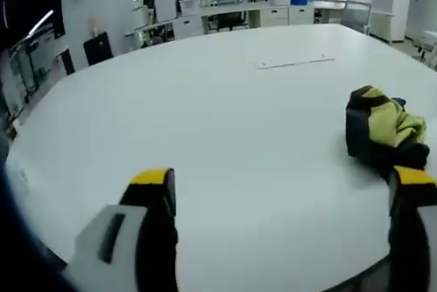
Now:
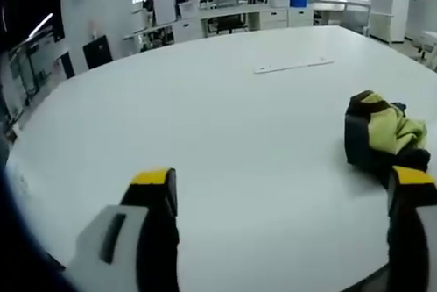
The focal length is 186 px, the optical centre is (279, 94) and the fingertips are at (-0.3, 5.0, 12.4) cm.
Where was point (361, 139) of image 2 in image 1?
[362, 132]
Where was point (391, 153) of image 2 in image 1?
[390, 145]
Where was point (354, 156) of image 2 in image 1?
[355, 149]
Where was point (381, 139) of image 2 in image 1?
[381, 133]
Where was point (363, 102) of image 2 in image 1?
[364, 96]
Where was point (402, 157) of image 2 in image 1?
[401, 150]
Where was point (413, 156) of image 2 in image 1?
[413, 150]
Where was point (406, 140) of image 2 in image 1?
[406, 134]
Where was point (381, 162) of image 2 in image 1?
[381, 155]
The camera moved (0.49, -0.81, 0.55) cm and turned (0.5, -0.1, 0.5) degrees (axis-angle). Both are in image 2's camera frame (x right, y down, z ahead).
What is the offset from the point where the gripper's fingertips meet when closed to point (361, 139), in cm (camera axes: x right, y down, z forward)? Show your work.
In image 1: (362, 132)
Lens distortion: too large to triangulate
Estimated depth: about 26.2 cm
Right of the camera: about 12.7 cm
Down from the camera: about 7.1 cm
From the fingertips = (right, down, depth) - fingertips = (12.7, 7.1, 26.2) - (-0.3, 5.0, 12.4) = (13.0, 2.1, 13.8) cm
Is that point where the fingertips would close? no
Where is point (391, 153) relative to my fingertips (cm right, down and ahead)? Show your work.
In image 1: (390, 145)
Lens distortion: too large to triangulate
Estimated depth: about 23.7 cm
Right of the camera: about 17.1 cm
Down from the camera: about 9.0 cm
From the fingertips = (right, down, depth) - fingertips = (17.1, 9.0, 23.7) - (-0.3, 5.0, 12.4) = (17.4, 4.0, 11.3) cm
Is that point where the fingertips would close? no
